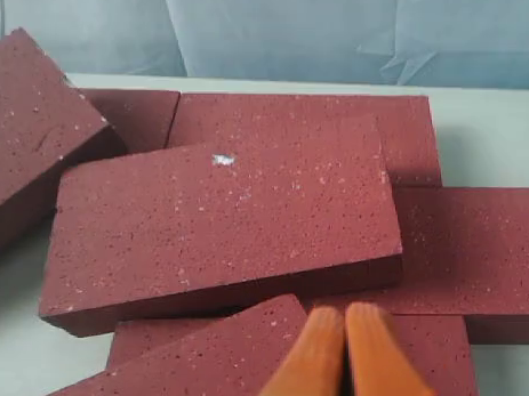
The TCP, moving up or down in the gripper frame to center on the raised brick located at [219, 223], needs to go 78 millimetres down.
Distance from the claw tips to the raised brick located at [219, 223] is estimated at 280 millimetres.
